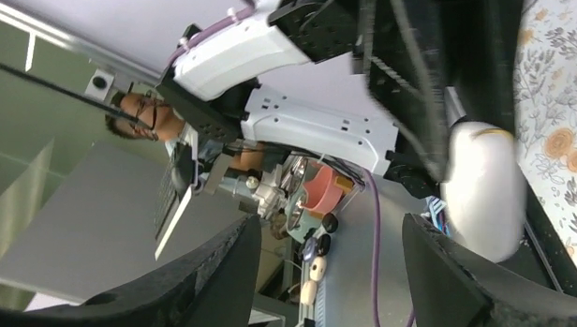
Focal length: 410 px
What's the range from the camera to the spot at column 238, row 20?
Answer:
It's about 1.3 ft away.
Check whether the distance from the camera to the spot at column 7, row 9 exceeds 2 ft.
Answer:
Yes.
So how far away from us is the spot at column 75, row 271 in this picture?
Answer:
The spot at column 75, row 271 sits about 7.0 ft away.
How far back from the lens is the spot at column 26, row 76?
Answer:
About 2.2 ft from the camera.
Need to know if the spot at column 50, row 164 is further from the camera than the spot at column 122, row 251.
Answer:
Yes.
